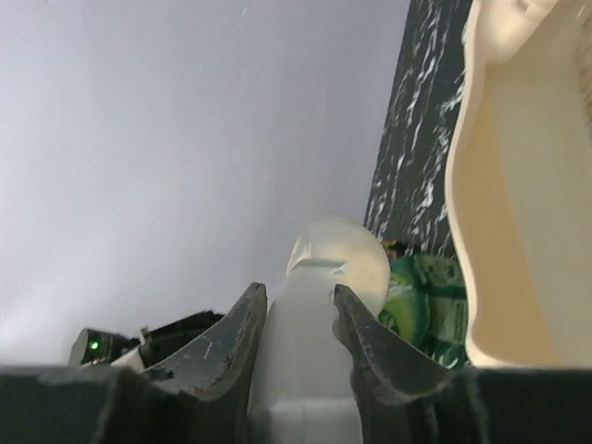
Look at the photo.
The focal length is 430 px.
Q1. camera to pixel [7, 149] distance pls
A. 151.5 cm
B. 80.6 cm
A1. B

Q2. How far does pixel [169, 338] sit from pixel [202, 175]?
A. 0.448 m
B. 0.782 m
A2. A

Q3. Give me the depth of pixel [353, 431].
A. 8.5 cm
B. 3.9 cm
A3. A

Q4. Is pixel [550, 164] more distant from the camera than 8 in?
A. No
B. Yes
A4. B

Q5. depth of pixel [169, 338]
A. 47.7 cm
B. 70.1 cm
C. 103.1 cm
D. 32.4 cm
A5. A

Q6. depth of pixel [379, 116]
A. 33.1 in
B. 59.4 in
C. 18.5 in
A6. A

